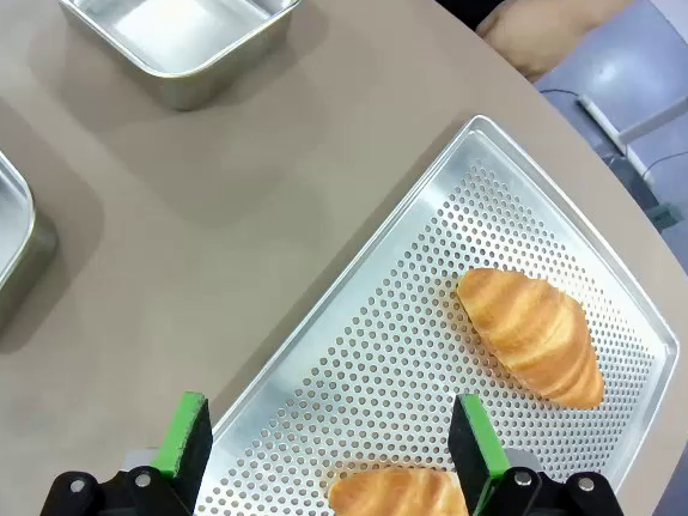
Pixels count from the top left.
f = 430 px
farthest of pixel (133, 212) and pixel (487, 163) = pixel (487, 163)
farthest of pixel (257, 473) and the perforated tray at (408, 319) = the perforated tray at (408, 319)
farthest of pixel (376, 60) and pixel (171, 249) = pixel (376, 60)
